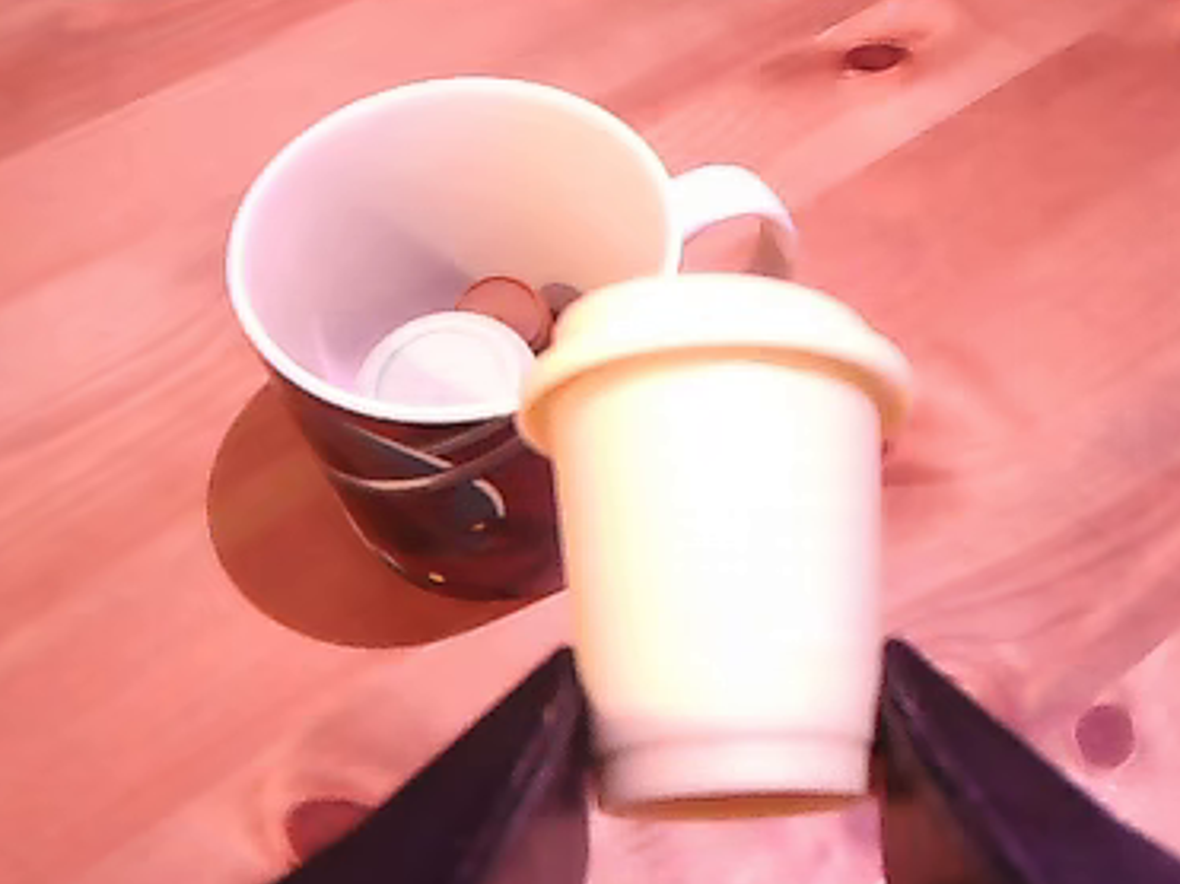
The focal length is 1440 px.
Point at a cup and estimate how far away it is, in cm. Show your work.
Location: (710, 414)
Edges: (564, 545), (879, 545)
Size in pixels = 879 - 564 = 315 px
Real size ~ 2.7 cm
Distance from the camera = focal length * real size / size in pixels = 1440 * 2.7 / 315 = 12.3 cm
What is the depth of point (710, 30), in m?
0.408
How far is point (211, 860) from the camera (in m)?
0.273
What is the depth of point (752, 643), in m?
0.114
